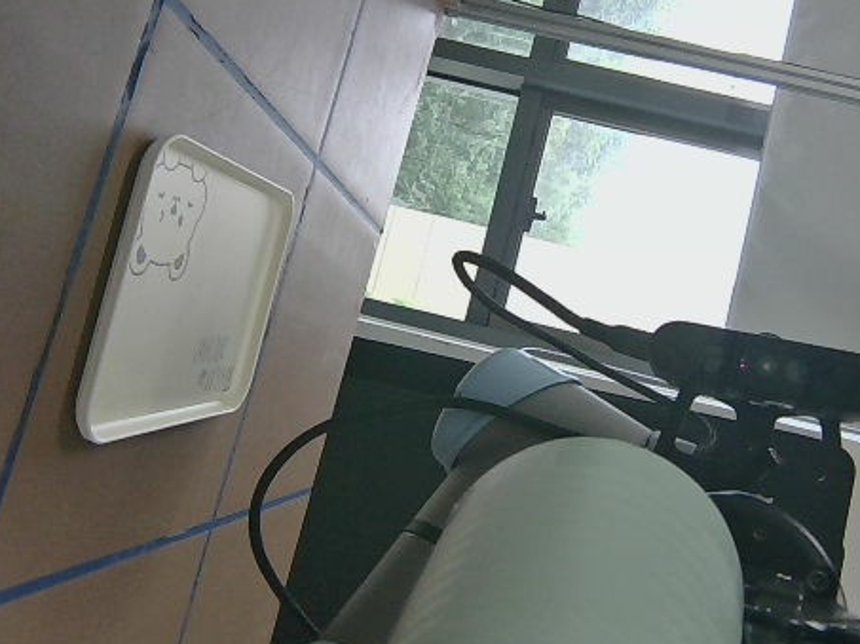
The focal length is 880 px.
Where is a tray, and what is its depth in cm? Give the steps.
Location: (202, 253)
Endpoints: (152, 430), (226, 159)
Span in the image = √((226 - 152)² + (430 - 159)²) = 281 px
True span ≈ 22.4 cm
Depth = focal length × true span / span in the image = 880 × 22.4 / 281 = 70.1 cm
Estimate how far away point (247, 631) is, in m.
1.124
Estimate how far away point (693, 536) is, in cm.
18.1
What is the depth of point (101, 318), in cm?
59.1
